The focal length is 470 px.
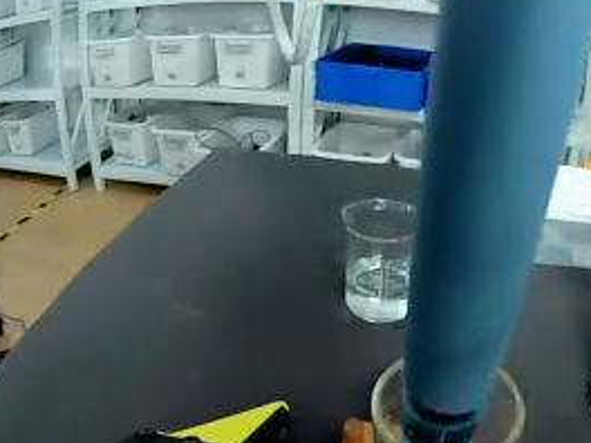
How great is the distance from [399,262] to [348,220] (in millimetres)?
51

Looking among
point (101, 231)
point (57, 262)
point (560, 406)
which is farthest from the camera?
point (101, 231)

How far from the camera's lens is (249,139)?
211.4 cm

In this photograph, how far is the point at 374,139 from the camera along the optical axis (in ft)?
6.75

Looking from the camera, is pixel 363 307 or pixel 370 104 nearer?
pixel 363 307

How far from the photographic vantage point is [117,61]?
202.1 centimetres

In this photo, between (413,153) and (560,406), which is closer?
(560,406)

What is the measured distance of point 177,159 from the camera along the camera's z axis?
215.2 centimetres

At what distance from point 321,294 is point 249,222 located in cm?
14.9

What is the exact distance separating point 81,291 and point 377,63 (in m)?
1.92

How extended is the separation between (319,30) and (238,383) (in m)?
1.69

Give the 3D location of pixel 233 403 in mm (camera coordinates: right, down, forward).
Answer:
(-49, 122, 309)

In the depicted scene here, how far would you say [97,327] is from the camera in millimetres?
380

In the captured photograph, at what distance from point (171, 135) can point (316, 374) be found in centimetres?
192.3

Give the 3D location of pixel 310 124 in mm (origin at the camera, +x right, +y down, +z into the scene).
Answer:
(47, -385, 1872)

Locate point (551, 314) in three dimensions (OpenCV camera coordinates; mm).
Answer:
(220, 82, 362)

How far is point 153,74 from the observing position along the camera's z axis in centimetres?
217.7

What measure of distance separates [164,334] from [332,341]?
0.14m

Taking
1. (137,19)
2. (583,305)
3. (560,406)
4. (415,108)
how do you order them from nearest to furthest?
(560,406) < (583,305) < (415,108) < (137,19)

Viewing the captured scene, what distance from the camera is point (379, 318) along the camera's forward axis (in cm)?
37.0

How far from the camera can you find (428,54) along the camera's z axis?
202.9 cm

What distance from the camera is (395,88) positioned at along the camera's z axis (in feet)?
5.37

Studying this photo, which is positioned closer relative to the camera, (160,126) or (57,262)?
(57,262)
